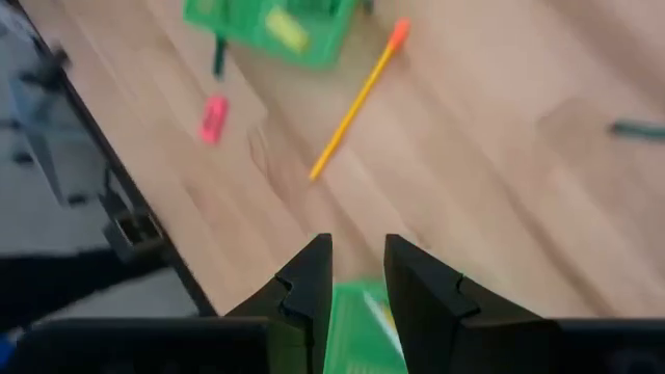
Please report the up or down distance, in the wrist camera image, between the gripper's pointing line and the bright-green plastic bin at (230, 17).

10.1cm up

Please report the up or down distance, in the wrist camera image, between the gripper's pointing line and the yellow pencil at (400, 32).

8.2cm up

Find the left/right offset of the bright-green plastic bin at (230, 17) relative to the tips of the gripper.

11.5cm to the left

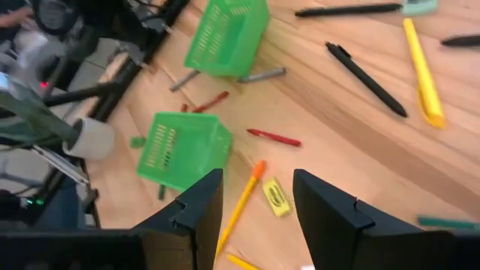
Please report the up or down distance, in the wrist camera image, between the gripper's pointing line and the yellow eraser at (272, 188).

11.8cm down

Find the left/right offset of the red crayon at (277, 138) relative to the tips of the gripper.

4.4cm to the right

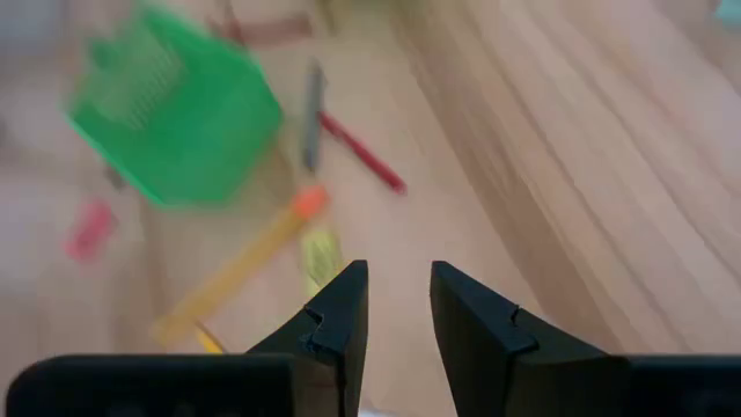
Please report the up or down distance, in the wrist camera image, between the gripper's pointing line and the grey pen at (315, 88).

4.3cm up

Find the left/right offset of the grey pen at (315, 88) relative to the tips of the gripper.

5.0cm to the left

